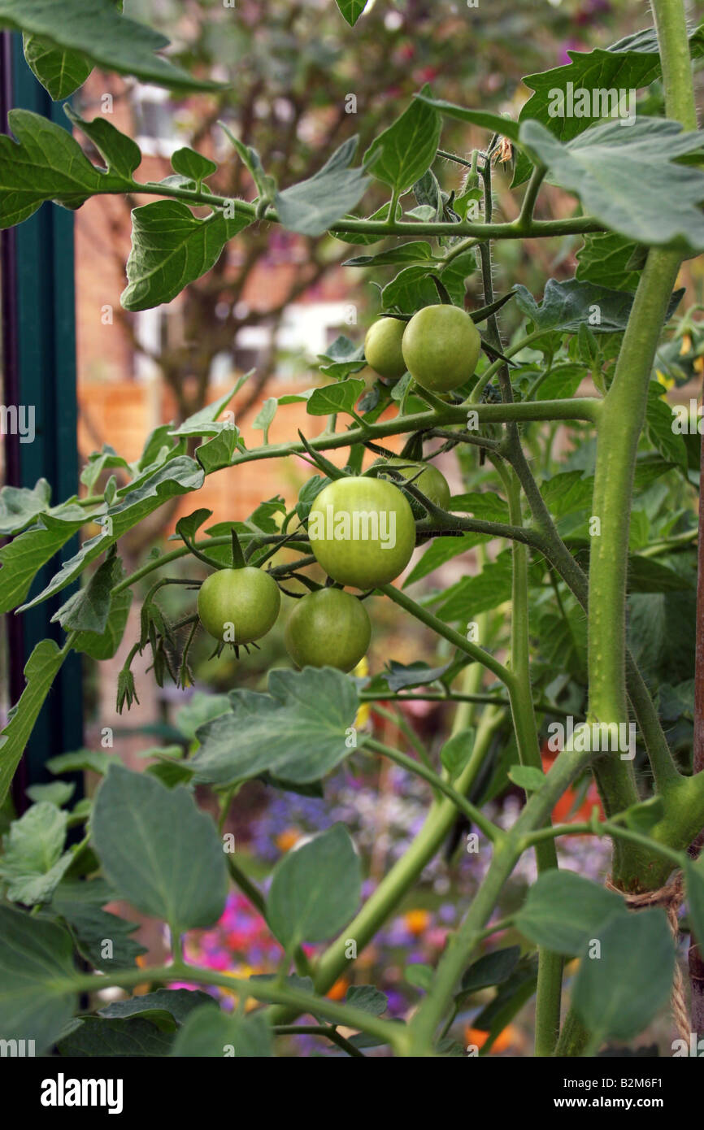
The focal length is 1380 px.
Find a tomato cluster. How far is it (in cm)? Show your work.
Position in the image: (354, 512)
Edges: (286, 648), (466, 315)
Apparent size = √((466 − 286)² + (648 − 315)²) = 379 px
Physical size ≈ 13.5 cm
Depth = focal length × physical size ÷ apparent size = 1380 × 13.5 ÷ 379 = 49.2 cm
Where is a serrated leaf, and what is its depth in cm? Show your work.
Position in the image: (127, 516)
Edges: (20, 609), (194, 460)
Apparent size = √((194 − 20)² + (609 − 460)²) = 229 px
Physical size ≈ 8.2 cm
Depth = focal length × physical size ÷ apparent size = 1380 × 8.2 ÷ 229 = 49.4 cm
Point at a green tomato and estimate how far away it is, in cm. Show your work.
Position in the image: (362, 531)
Edges: (341, 480), (382, 583)
Apparent size = √((382 − 341)² + (583 − 480)²) = 111 px
Physical size ≈ 3.9 cm
Depth = focal length × physical size ÷ apparent size = 1380 × 3.9 ÷ 111 = 48.5 cm
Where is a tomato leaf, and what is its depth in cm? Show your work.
Position in the image: (281, 730)
Edges: (189, 764), (356, 698)
Apparent size = √((356 − 189)² + (764 − 698)²) = 180 px
Physical size ≈ 5.6 cm
Depth = focal length × physical size ÷ apparent size = 1380 × 5.6 ÷ 180 = 42.9 cm
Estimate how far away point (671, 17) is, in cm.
49.7
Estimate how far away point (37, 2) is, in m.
0.41
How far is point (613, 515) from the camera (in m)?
0.48
